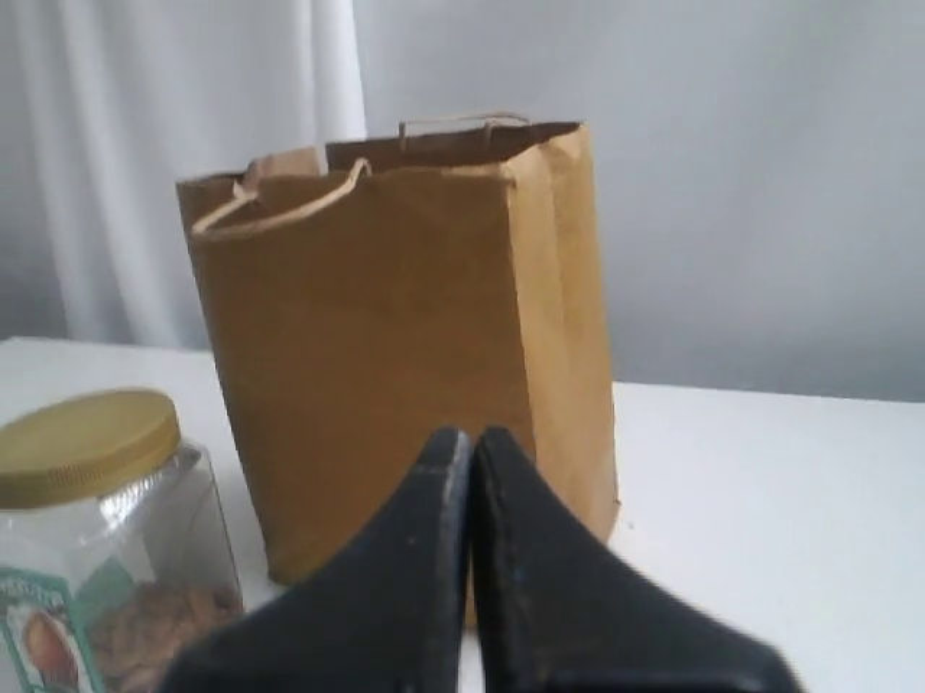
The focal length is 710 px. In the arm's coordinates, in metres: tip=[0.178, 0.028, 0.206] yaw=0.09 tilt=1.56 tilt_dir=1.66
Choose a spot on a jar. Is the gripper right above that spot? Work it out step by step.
Jar: pixel (101, 533)
Where the gripper would land: below the image
Error right in the image ≈ -0.179 m
Error up in the image ≈ 0.181 m
Image right, in the arm's axes = (cos(yaw), sin(yaw)) = (cos(0.09), sin(0.09)) = (0.996, 0.090)
Image up, in the arm's axes = (-sin(yaw), cos(yaw)) = (-0.090, 0.996)
Move = error right · image right + error up · image up = -0.179 · (0.996, 0.090) + 0.181 · (-0.090, 0.996) = (-0.195, 0.164) m
New position = tip + move = (0.178, 0.028) + (-0.195, 0.164) = (-0.017, 0.192) m
Length of the move = √((-0.195)² + 0.164²) = 0.255 m
Lined up (within 0.02 m)? 0.255 ≥ 0.02, so no
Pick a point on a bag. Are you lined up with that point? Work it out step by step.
Bag: pixel (405, 331)
Where the gripper would land: below the image
Error right in the image ≈ -0.032 m
Error up in the image ≈ 0.234 m
Image right, in the arm's axes = (cos(yaw), sin(yaw)) = (cos(0.09), sin(0.09)) = (0.996, 0.090)
Image up, in the arm's axes = (-sin(yaw), cos(yaw)) = (-0.090, 0.996)
Move = error right · image right + error up · image up = -0.032 · (0.996, 0.090) + 0.234 · (-0.090, 0.996) = (-0.053, 0.230) m
New position = tip + move = (0.178, 0.028) + (-0.053, 0.230) = (0.125, 0.258) m
Length of the move = √((-0.053)² + 0.230²) = 0.236 m
Lined up (within 0.02 m)? 0.236 ≥ 0.02, so no
